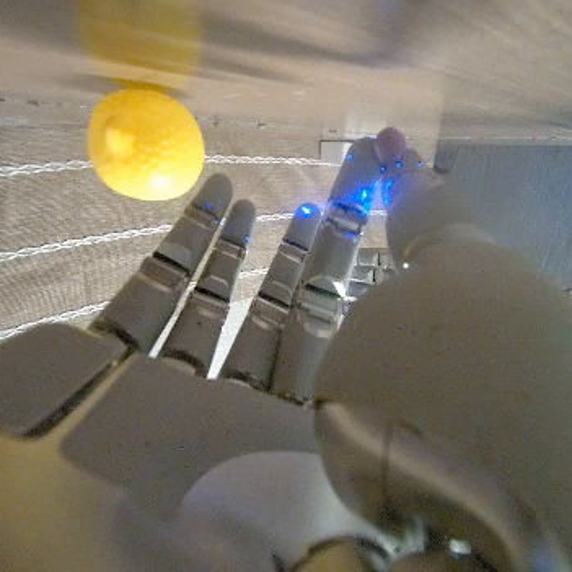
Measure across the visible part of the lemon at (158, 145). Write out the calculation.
Real span ~ 5.9 cm
Opposite edges: (88, 145), (202, 145)
Span in the image = 202 - 88 = 114 px
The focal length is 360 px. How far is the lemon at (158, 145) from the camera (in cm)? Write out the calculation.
Distance from the camera = focal length * real span / span in the image = 360 * 5.9 / 114 = 18.6 cm
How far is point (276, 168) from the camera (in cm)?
71.9
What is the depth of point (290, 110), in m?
0.27
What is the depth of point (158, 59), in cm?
13.5
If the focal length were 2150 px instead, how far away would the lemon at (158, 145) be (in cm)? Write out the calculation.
Distance from the camera = focal length * real span / span in the image = 2150 * 5.9 / 114 = 111.3 cm
